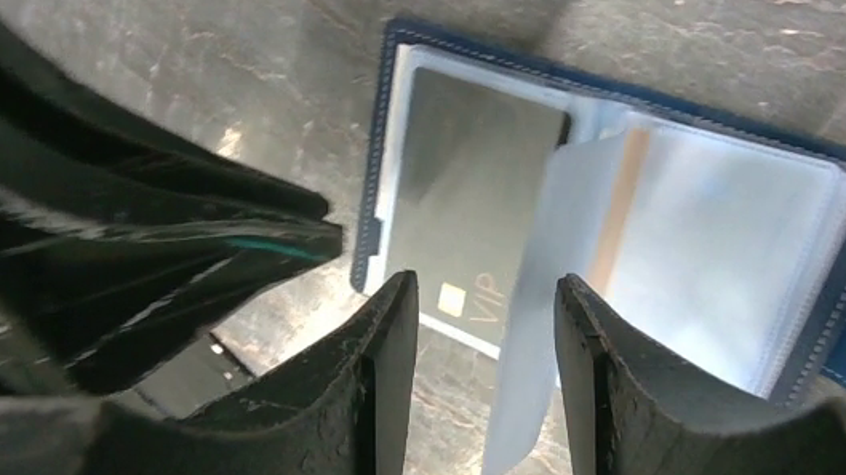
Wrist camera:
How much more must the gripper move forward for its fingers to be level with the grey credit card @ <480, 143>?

2.7 in.

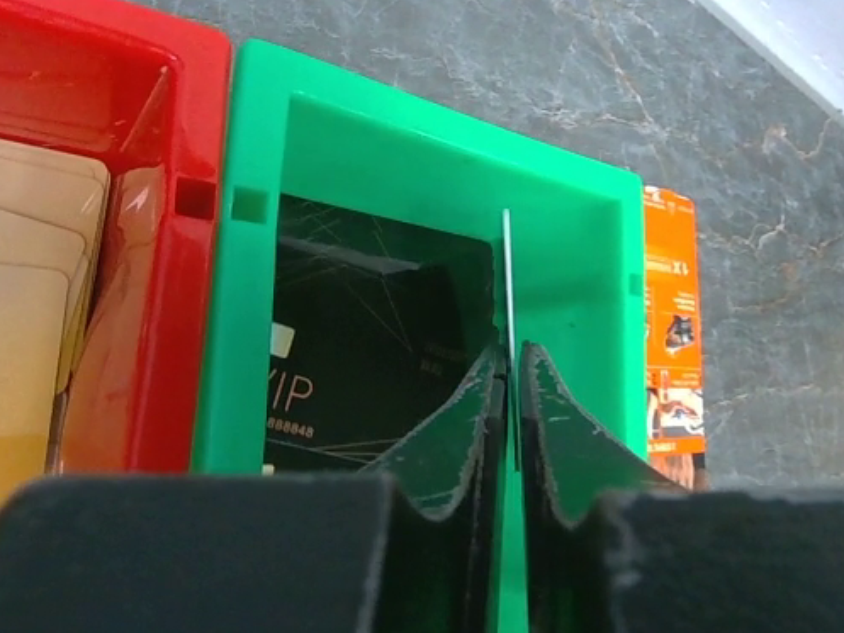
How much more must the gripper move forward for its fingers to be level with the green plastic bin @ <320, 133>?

1.7 in.

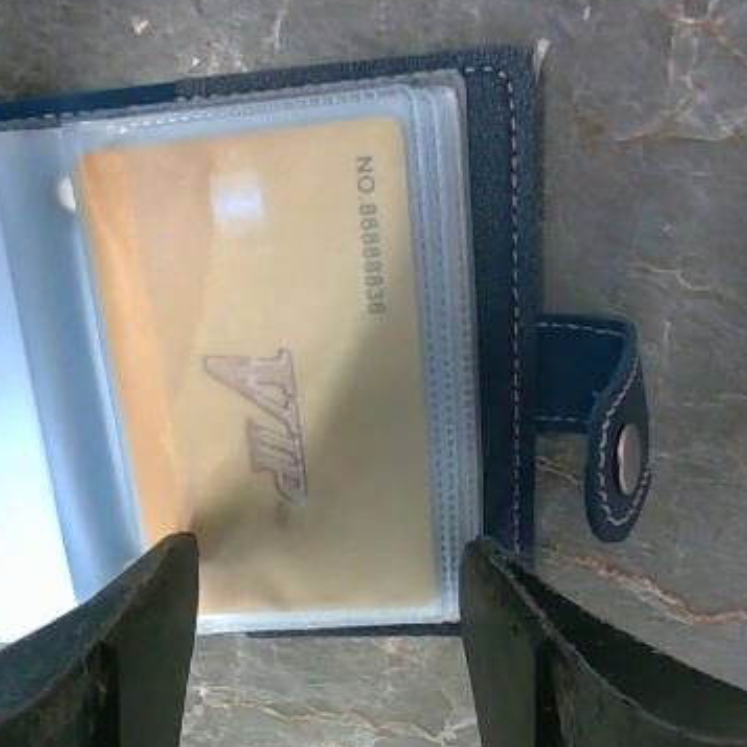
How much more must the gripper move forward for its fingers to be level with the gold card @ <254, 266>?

1.2 in.

